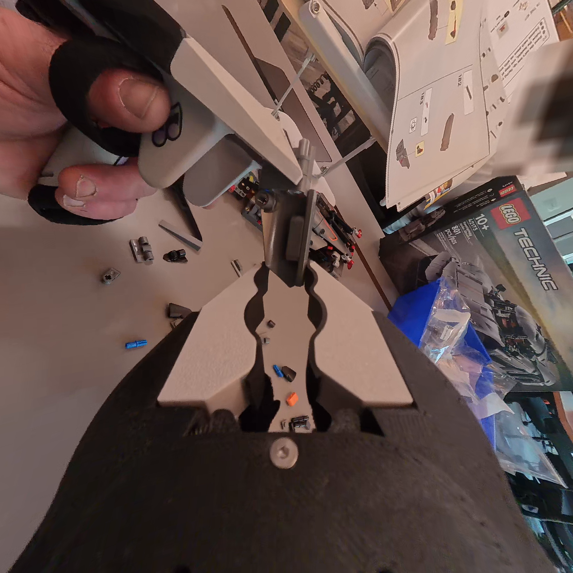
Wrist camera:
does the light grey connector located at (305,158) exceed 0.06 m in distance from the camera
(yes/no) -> Yes.
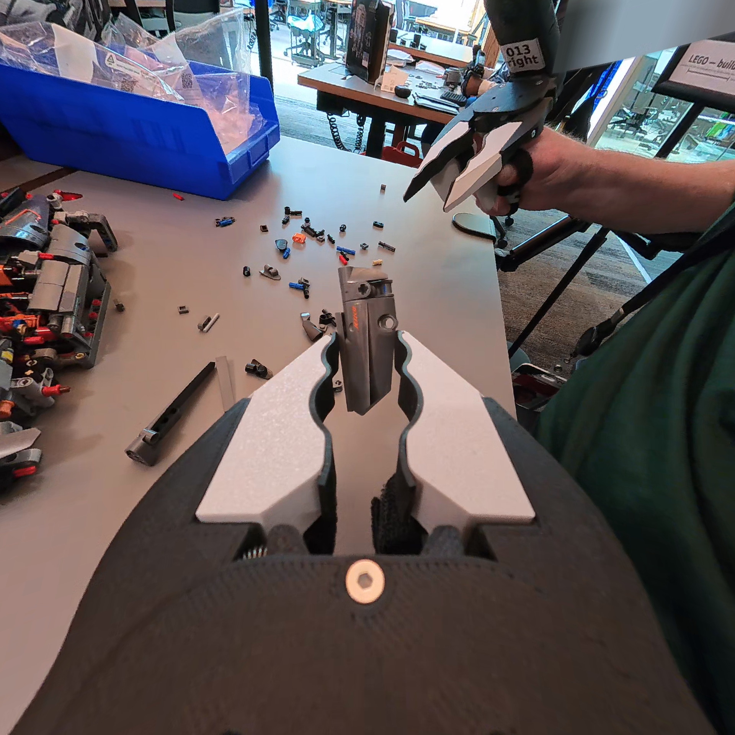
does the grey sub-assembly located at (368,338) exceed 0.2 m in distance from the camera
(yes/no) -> No.
